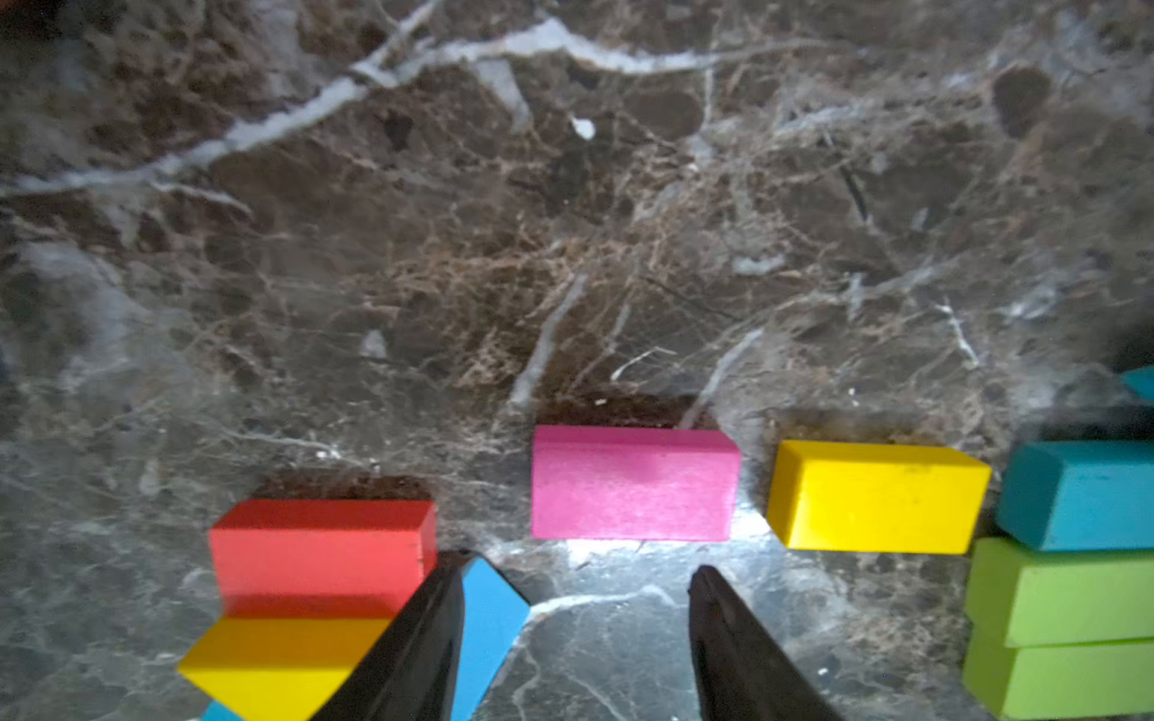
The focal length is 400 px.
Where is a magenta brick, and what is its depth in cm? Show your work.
Position in the image: (643, 484)
Edges: (532, 481), (736, 486)
Apparent size = sqrt((736 - 532)^2 + (486 - 481)^2) = 204 px
True size ≈ 5.9 cm
Depth = focal length * true size / apparent size = 400 * 5.9 / 204 = 11.6 cm
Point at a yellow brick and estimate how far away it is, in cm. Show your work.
Position in the image: (855, 497)
Edges: (876, 551), (881, 444)
Apparent size = sqrt((881 - 876)^2 + (551 - 444)^2) = 107 px
True size ≈ 3.1 cm
Depth = focal length * true size / apparent size = 400 * 3.1 / 107 = 11.6 cm
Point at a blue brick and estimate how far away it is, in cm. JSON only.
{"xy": [494, 604], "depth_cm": 13.3}
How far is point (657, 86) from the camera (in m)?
0.108
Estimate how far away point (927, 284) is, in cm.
12.2
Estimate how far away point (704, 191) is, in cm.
11.4
